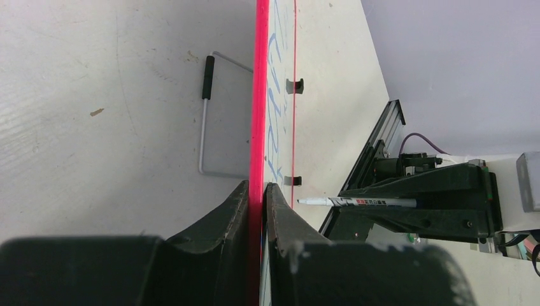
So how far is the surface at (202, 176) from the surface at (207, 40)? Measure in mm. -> 168 mm
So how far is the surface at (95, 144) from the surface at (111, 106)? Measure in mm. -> 38 mm
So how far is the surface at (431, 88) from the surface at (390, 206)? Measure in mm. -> 676 mm
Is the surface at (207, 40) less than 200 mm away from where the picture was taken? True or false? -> false
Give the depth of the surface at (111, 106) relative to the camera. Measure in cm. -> 25.3 cm
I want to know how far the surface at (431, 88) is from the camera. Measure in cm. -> 79.6 cm
